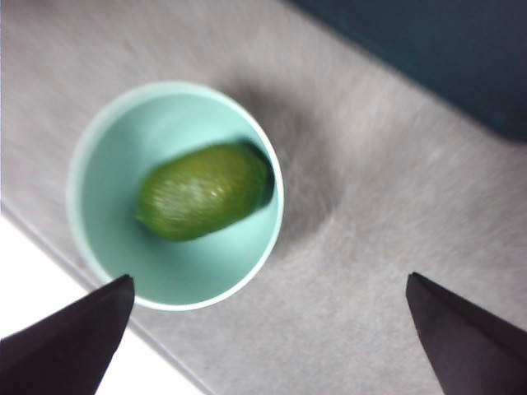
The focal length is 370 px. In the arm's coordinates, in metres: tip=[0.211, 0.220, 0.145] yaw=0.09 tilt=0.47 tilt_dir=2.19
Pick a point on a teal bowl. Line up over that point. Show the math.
Teal bowl: pixel (160, 121)
Where the gripper would land: (315, 248)
Gap right in the picture ≈ -0.091 m
Gap up in the picture ≈ 0.079 m
Picture right, in the arm's axes = (cos(yaw), sin(yaw)) = (cos(0.09), sin(0.09)) = (0.996, 0.090)
Picture up, in the arm's axes = (-sin(yaw), cos(yaw)) = (-0.090, 0.996)
Move = gap right × picture right + gap up × picture up = -0.091 × (0.996, 0.090) + 0.079 × (-0.090, 0.996) = (-0.098, 0.070) m
Goal = tip + move = (0.211, 0.220) + (-0.098, 0.070) = (0.113, 0.290) m
Length of the move = √((-0.098)² + 0.070²) = 0.120 m
Lined up already (within 0.02 m)? 0.120 ≥ 0.02, so no
